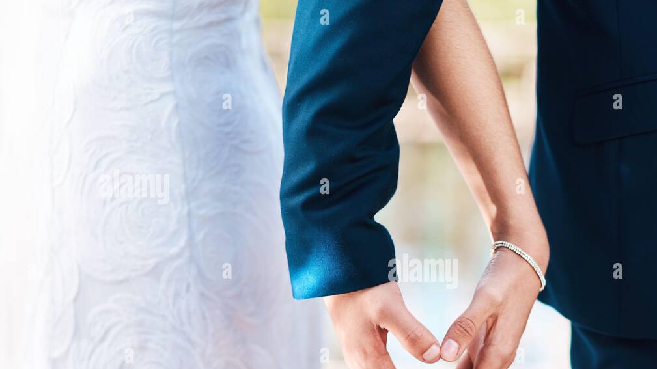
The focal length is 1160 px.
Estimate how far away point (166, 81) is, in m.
0.96
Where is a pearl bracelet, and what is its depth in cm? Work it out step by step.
Location: (523, 258)
Endpoints: (497, 241), (546, 280)
Size in the image = sqrt((546 - 497)^2 + (280 - 241)^2) = 63 px
Actual size: about 4.9 cm
Distance from the camera = focal length * actual size / size in the image = 1160 * 4.9 / 63 = 90.2 cm
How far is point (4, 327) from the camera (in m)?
1.01
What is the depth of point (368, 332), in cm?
87.0
